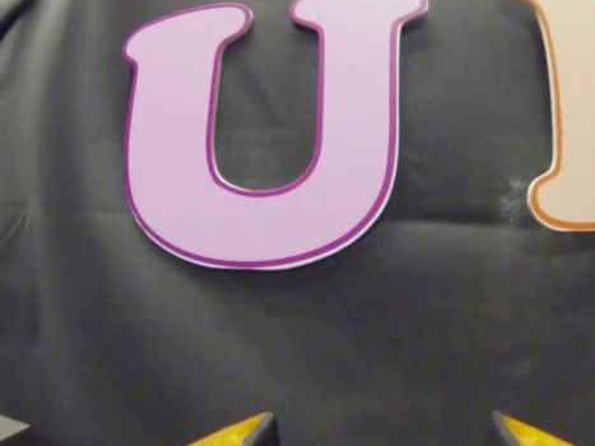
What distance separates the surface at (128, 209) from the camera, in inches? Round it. 15 in
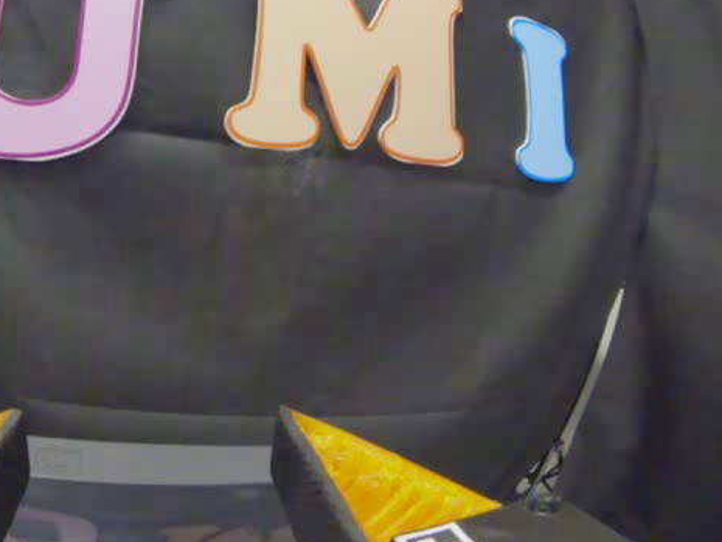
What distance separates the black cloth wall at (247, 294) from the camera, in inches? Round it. 23 in
